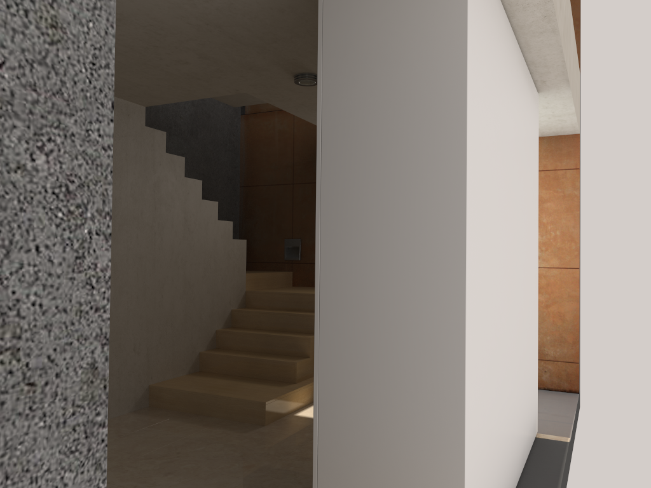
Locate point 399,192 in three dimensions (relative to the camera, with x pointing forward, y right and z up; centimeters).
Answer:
(211, 28, 19)

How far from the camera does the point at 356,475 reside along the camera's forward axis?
7.07 ft

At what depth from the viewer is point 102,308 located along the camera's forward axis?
0.90 ft

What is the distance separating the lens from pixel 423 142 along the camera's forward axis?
6.79ft

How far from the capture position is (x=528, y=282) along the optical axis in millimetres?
3613

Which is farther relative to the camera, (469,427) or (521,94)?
(521,94)

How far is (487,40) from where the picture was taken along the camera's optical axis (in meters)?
2.35

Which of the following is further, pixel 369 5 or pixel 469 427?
pixel 369 5

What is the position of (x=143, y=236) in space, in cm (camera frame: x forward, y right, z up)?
(466, -151, 6)

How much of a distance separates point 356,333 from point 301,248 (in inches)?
185

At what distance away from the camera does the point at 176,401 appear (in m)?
4.59

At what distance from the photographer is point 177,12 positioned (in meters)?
2.84

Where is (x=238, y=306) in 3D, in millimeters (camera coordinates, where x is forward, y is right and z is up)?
(5879, -905, -653)

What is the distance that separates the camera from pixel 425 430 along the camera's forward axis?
6.70 ft

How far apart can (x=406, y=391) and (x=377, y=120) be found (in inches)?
40.2

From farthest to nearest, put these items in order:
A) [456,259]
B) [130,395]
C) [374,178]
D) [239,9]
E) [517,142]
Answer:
[130,395] → [517,142] → [239,9] → [374,178] → [456,259]

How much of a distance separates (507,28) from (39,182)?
9.69 ft

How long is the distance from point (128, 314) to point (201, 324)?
3.07ft

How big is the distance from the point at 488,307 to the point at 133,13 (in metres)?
2.25

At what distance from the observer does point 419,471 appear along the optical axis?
6.71ft

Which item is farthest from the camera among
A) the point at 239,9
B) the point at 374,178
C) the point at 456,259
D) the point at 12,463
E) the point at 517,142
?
the point at 517,142

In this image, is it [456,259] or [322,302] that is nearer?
[456,259]

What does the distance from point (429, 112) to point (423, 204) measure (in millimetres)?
337
